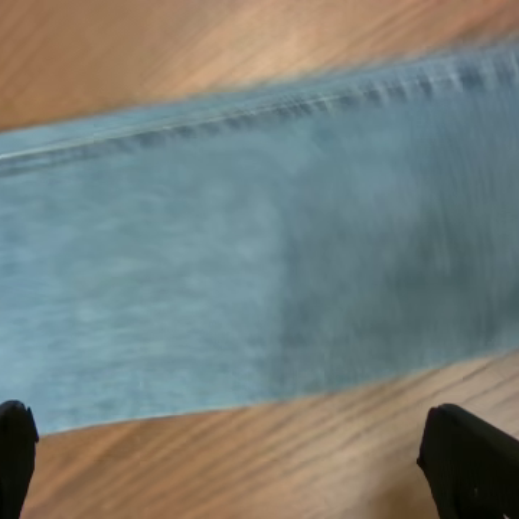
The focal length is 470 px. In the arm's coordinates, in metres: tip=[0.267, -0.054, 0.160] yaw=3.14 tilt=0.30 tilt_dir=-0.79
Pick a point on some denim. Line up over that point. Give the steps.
Denim: pixel (276, 242)
Spot straight below the gripper: (295, 255)
Error right in the image ≈ -0.011 m
Error up in the image ≈ 0.006 m
Image right, in the arm's axes = (cos(yaw), sin(yaw)) = (cos(3.14), sin(3.14)) = (-1.000, 0.002)
Image up, in the arm's axes = (-sin(yaw), cos(yaw)) = (-0.002, -1.000)
Move = error right * image right + error up * image up = -0.011 * (-1.000, 0.002) + 0.006 * (-0.002, -1.000) = (0.011, -0.006) m
Goal = tip + move = (0.267, -0.054) + (0.011, -0.006) = (0.278, -0.060) m
Distance to move = sqrt(0.011^2 + (-0.006)^2) = 0.013 m
Lined up before moving (within 0.02 m)? 0.013 < 0.02, so yes
